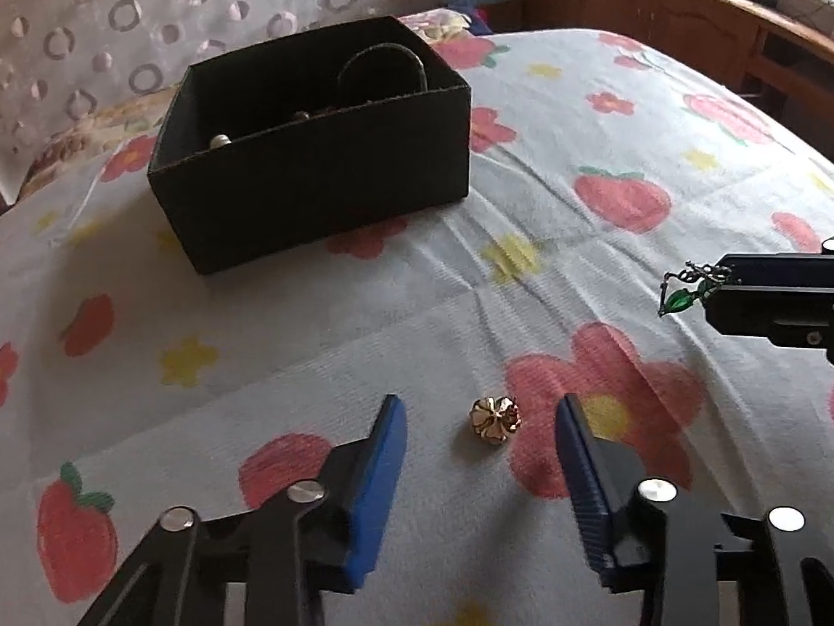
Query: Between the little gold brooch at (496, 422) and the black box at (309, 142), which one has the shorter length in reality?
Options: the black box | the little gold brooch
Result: the little gold brooch
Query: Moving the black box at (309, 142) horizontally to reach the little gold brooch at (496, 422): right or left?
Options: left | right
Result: right
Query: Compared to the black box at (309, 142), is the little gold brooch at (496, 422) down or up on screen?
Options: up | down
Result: down
